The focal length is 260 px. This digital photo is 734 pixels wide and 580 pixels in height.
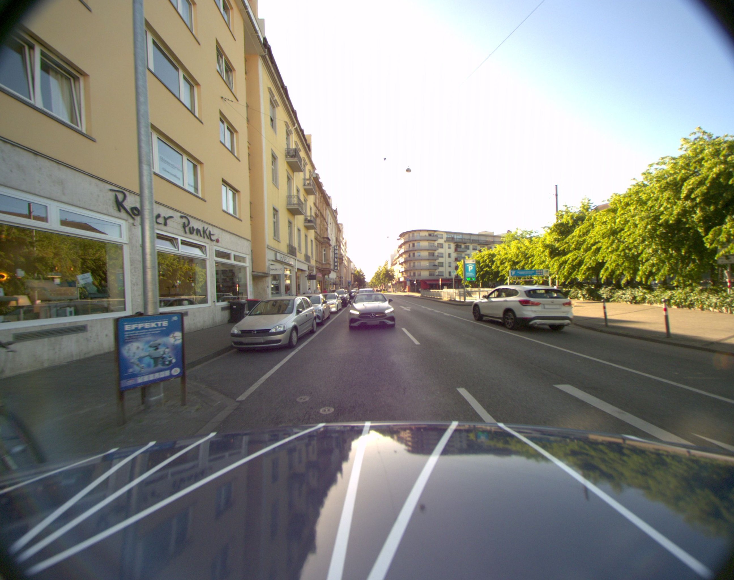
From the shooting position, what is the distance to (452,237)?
7888 centimetres

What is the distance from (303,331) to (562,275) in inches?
970

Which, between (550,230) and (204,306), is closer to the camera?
(204,306)

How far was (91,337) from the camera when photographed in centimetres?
613

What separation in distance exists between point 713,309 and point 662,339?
604 cm

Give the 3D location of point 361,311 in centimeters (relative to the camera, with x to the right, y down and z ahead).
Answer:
(-28, 73, 979)

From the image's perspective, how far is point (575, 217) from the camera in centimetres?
2193

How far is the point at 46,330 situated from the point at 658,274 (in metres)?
24.8

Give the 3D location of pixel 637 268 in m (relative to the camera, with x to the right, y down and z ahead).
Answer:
(15.17, -1.40, 14.51)

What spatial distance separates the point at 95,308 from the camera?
7.28 m

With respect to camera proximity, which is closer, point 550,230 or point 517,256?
point 550,230

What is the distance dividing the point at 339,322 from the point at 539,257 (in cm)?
2610

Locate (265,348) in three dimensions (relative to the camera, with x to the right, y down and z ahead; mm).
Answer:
(-2597, 1411, 6527)

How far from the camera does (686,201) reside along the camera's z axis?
10.6m

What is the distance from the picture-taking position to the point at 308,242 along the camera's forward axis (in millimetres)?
28921

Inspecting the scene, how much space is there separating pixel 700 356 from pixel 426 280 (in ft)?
225

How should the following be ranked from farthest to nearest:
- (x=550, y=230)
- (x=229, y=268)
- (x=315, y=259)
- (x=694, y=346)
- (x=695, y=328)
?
(x=315, y=259)
(x=550, y=230)
(x=229, y=268)
(x=695, y=328)
(x=694, y=346)

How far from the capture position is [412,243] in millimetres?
75800

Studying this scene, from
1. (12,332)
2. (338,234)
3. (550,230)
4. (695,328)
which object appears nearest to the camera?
(12,332)

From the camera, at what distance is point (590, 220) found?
61.5 feet

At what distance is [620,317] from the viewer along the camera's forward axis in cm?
1295

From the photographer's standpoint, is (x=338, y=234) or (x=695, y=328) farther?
(x=338, y=234)

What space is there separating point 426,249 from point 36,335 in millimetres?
73449
